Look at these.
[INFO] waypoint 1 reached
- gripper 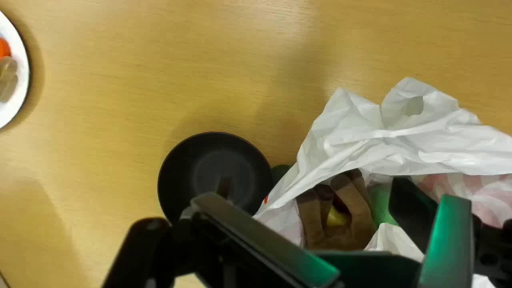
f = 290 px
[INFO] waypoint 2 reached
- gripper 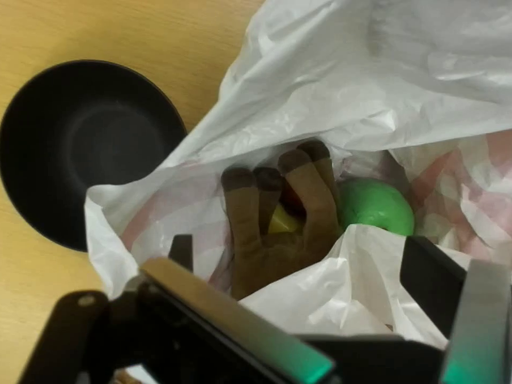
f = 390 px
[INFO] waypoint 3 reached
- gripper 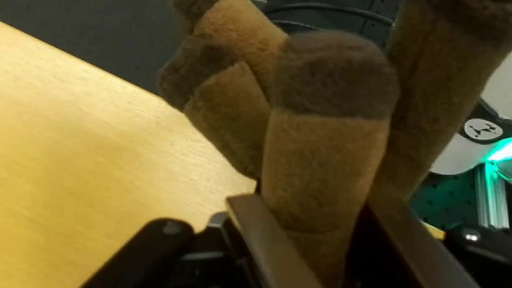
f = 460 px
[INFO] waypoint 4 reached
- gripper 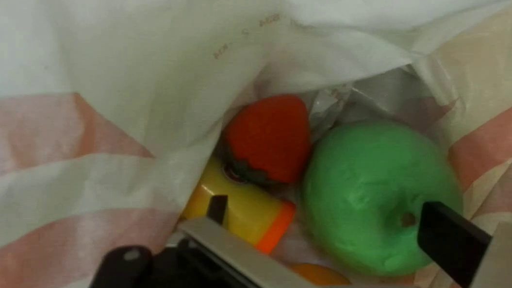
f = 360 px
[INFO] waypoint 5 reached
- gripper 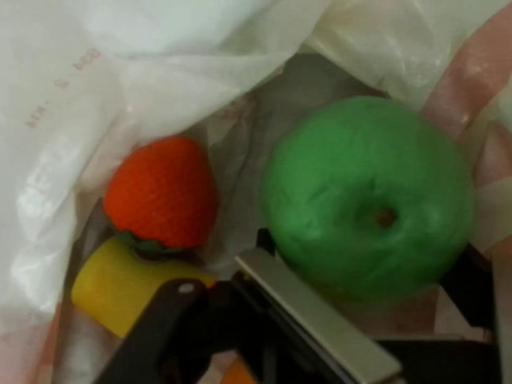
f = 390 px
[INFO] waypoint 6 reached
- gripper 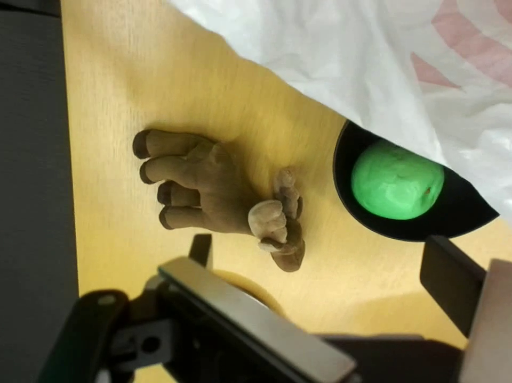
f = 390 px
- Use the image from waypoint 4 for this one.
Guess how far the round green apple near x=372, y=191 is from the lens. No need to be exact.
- 16 cm
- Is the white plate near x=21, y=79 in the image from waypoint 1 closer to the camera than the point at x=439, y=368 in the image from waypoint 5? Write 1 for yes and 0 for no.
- 0
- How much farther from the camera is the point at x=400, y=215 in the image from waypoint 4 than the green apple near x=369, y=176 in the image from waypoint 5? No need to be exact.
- 4 cm
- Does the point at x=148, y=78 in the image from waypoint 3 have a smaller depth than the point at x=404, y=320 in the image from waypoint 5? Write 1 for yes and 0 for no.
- 0
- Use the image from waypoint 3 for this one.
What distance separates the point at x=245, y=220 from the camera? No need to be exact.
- 12 cm
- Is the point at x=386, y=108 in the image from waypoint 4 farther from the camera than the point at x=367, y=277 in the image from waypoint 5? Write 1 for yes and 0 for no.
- 1
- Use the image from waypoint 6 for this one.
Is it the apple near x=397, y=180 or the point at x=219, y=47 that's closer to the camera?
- the apple near x=397, y=180
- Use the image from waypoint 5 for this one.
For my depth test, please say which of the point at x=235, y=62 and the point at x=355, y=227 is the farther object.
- the point at x=235, y=62
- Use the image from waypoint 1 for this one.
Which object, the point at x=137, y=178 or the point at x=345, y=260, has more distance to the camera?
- the point at x=137, y=178
